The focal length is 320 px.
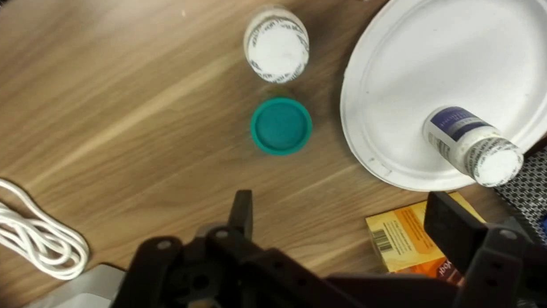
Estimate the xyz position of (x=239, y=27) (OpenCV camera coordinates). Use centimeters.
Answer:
(-2.9, -10.9, 28.1)

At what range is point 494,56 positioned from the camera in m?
0.298

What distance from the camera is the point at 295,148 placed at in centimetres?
27.6

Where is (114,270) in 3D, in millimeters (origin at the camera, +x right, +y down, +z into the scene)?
(-197, 144, 404)

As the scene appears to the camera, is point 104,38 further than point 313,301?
Yes

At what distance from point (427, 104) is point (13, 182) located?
436 mm

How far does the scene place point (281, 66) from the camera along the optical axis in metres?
0.214

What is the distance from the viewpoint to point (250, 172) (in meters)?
0.351

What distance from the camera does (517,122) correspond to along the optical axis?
1.060 feet

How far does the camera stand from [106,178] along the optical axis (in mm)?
349

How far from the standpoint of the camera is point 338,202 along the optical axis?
1.233ft

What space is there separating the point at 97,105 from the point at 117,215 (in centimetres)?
13.3

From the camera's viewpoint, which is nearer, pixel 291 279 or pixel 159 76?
pixel 291 279

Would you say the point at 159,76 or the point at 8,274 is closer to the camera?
the point at 159,76

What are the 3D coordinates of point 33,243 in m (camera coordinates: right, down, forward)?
(-0.278, 0.103, 0.380)

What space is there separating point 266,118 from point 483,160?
0.176 m

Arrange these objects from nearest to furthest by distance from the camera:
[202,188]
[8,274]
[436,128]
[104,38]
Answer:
[104,38] < [436,128] < [202,188] < [8,274]

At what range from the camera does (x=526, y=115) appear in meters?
0.318

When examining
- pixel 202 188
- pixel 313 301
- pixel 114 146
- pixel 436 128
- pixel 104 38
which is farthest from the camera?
pixel 202 188

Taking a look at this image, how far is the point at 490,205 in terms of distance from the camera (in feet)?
1.262

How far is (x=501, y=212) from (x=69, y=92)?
0.491 metres

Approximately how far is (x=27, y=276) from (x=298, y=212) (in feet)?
1.170

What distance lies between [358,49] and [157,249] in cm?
23.3
